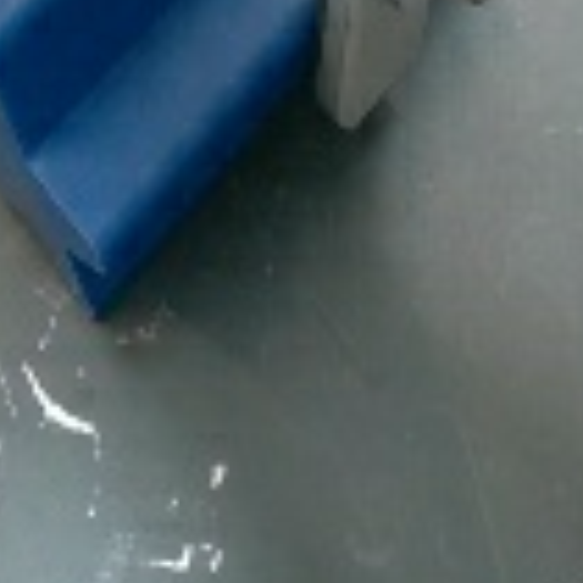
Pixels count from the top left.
Question: What is the depth value of point 258,385 in mm?
Answer: ~134 mm

Question: What's the depth to point 535,219 in mm?
Answer: ~145 mm

Question: From where this photo was taken, how far away is point 369,169 in mm?
Answer: ~146 mm

